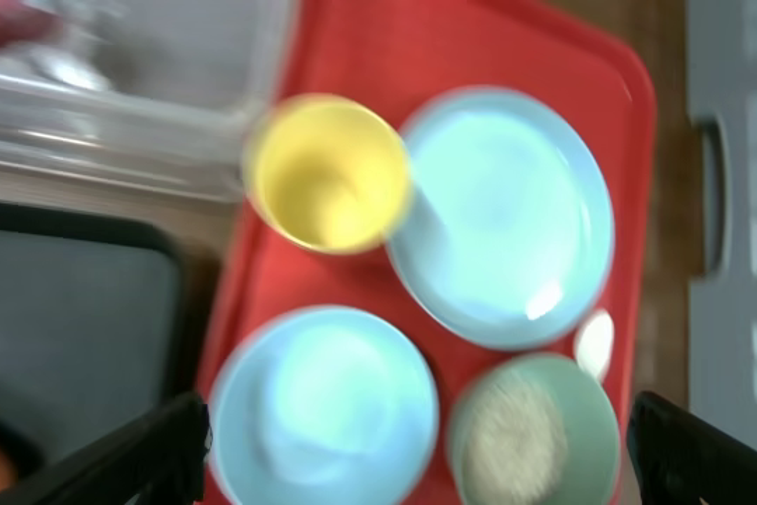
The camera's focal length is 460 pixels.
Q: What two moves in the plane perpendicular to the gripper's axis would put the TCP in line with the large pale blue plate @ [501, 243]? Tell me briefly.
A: You'd move 5.8cm right and 7.0cm down.
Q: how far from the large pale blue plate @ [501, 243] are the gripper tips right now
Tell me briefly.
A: It measures 25.6cm.
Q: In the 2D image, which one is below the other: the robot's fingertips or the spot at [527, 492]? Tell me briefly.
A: The spot at [527, 492] appears below the robot's fingertips in the 2D image.
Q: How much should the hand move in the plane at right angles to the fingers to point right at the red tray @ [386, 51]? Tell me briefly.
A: Move the gripper 2.7cm left and 6.0cm up.
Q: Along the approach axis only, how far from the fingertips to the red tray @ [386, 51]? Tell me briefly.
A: Roughly 28.8cm ahead of the tips.
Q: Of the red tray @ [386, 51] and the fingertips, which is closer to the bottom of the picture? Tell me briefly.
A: The fingertips are nearer the bottom of the picture than the red tray @ [386, 51].
